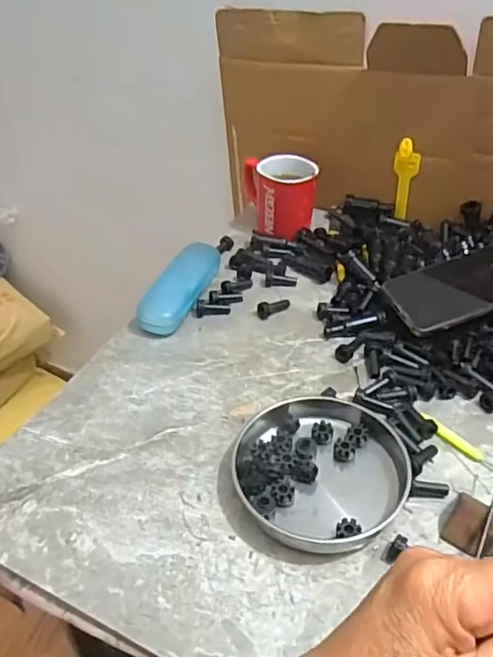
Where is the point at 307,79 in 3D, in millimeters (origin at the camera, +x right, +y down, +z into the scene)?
(80, -325, 741)

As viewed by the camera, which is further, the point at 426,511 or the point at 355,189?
the point at 355,189

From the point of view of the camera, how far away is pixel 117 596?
1.327 ft

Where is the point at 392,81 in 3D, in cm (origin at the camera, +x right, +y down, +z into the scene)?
(17.7, -30.0, 68.7)

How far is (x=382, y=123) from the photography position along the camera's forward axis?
72.2cm

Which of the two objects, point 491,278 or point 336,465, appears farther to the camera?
point 491,278

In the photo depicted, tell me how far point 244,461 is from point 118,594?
0.459 ft

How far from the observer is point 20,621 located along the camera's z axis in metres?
1.159

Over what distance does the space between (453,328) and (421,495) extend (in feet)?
0.675

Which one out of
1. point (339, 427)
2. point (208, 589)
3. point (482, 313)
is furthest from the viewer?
point (482, 313)

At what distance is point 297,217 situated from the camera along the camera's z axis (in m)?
0.748

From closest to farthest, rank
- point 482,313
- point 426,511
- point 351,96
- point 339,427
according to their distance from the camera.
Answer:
point 426,511 → point 339,427 → point 482,313 → point 351,96

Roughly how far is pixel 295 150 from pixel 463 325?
35.7 cm

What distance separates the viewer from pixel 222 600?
0.402 metres

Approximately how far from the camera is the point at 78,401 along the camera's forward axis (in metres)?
0.542

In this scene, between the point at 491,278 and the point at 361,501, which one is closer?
the point at 361,501

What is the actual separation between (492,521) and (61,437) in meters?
0.362

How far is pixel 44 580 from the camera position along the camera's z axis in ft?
1.343

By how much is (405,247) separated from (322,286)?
0.113 metres

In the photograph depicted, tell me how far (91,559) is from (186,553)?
70mm

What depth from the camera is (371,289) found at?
0.647 metres

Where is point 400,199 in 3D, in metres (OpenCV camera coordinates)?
(0.210, -0.176, 0.771)

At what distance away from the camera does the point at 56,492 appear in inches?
18.39
